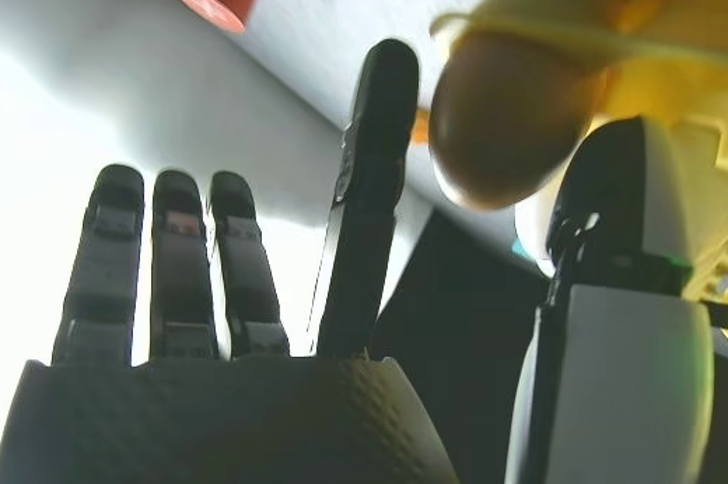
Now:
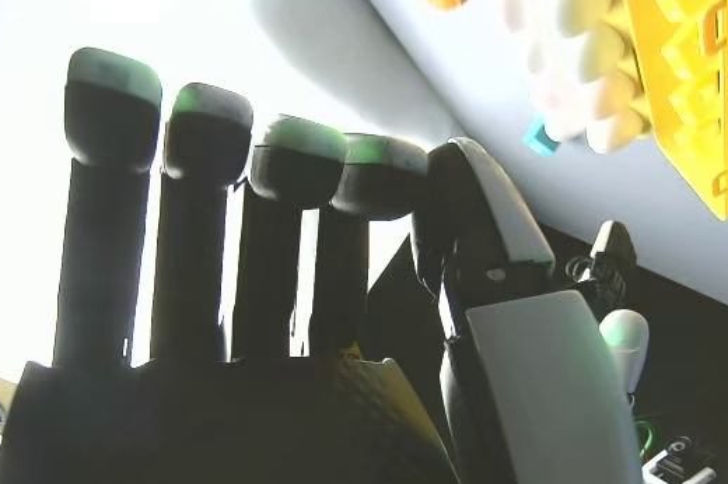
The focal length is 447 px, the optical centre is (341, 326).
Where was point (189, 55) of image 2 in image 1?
[52, 241]
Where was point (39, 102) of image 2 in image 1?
out of view
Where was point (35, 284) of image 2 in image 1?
out of view
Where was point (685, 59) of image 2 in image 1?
out of view
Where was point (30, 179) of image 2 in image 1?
out of view
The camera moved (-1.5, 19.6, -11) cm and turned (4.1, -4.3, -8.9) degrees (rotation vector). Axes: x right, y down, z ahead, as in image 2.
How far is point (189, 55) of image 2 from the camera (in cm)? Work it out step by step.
In image 1: (52, 241)
Lens distortion: too large to triangulate
Depth ≈ 41.2 cm
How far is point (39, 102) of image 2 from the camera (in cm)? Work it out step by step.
In image 1: out of view, so can't triangulate
Depth ≈ 36.1 cm
